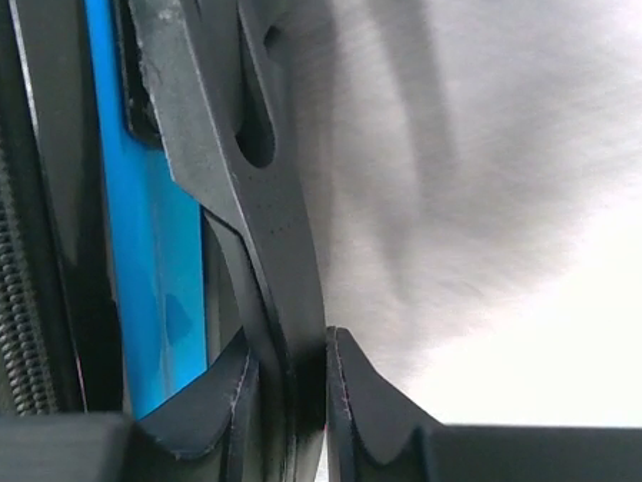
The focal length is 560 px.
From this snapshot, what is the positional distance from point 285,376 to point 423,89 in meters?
0.098

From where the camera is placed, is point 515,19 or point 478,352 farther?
point 478,352

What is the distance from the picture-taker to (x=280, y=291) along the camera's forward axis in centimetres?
11.1

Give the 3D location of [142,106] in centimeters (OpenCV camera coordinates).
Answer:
(-3.5, -2.6, 11.1)

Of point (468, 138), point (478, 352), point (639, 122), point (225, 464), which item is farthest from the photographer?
point (478, 352)

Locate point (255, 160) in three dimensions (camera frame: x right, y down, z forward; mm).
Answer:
(-13, -16, 115)

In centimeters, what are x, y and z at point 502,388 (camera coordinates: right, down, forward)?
(6.1, 5.0, 18.7)

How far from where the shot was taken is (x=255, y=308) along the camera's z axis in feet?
0.365

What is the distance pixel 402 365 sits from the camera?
0.205 m

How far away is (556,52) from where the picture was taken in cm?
14.7

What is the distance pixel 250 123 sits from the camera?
0.116m

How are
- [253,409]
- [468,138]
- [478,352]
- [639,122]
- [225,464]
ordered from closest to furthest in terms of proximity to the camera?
[225,464]
[253,409]
[639,122]
[468,138]
[478,352]

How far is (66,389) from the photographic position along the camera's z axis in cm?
10.9

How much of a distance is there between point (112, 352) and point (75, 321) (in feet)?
0.035

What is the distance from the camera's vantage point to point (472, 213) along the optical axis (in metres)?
0.173

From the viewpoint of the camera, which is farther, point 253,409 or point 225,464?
point 253,409

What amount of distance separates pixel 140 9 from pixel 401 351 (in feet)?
0.475

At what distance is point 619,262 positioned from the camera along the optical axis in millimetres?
155

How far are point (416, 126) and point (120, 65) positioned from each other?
0.094m

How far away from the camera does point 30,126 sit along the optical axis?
0.100m

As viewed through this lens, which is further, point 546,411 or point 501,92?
point 546,411

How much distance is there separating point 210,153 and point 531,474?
3.19 inches

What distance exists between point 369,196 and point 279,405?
9.3 centimetres
